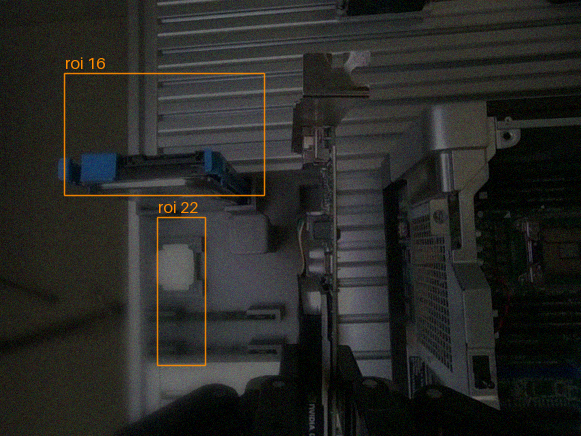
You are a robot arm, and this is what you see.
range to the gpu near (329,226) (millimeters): 139
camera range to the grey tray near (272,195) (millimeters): 397
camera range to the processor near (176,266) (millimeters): 385
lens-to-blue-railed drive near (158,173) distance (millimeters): 254
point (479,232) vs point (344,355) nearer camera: point (344,355)
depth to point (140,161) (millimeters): 256
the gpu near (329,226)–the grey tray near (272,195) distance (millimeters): 262
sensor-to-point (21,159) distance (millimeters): 1368
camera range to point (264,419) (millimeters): 85
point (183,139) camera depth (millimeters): 419
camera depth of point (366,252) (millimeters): 391
